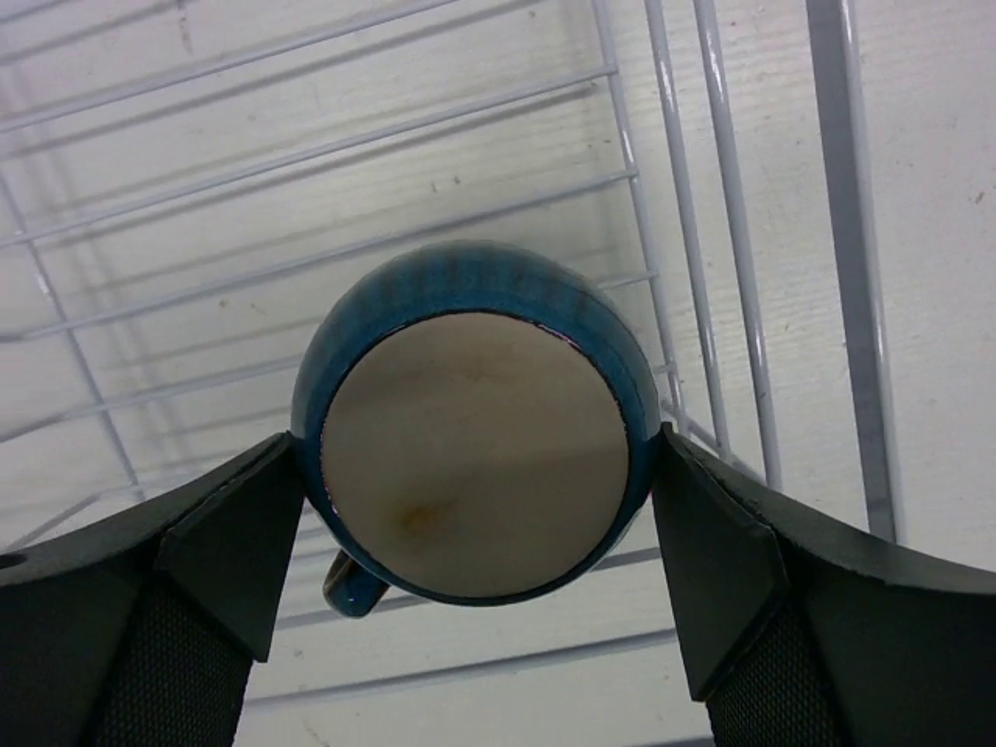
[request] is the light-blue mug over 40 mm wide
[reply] Yes
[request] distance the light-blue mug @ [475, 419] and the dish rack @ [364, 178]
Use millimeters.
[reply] They're about 123 mm apart.
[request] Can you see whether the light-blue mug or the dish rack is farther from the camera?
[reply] I think the dish rack.
